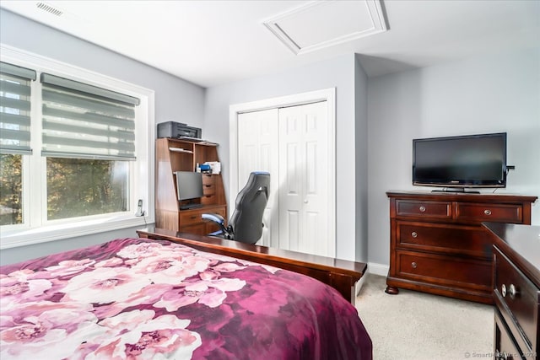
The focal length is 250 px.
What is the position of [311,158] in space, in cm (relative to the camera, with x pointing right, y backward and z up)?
(49, -286, 26)

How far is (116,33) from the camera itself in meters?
2.19

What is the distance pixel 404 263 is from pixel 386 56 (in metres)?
2.16

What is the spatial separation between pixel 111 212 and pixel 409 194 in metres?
3.17

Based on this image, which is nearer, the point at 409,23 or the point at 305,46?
the point at 409,23

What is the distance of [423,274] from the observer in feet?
7.82

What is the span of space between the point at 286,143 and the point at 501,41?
7.50ft

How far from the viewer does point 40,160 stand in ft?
7.07

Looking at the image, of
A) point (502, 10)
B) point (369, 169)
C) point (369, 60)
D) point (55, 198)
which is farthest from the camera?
point (369, 169)

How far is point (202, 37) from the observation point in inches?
89.2

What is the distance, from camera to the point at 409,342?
1785mm

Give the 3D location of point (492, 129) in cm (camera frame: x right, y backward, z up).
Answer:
(234, -258, 53)

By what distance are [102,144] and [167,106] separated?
2.95ft

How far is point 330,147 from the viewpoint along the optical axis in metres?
2.67

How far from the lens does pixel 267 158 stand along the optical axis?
3.15 m

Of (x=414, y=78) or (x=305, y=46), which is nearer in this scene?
(x=305, y=46)

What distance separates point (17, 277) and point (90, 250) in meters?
0.37

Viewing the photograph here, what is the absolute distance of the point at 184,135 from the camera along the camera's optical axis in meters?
2.98

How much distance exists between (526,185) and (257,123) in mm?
2931

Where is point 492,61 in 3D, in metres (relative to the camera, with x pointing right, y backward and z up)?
(2.33, -2.57, 1.24)

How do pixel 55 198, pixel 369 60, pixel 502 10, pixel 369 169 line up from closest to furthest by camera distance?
pixel 502 10
pixel 55 198
pixel 369 60
pixel 369 169

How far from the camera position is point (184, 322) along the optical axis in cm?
73

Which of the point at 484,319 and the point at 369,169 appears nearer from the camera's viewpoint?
the point at 484,319
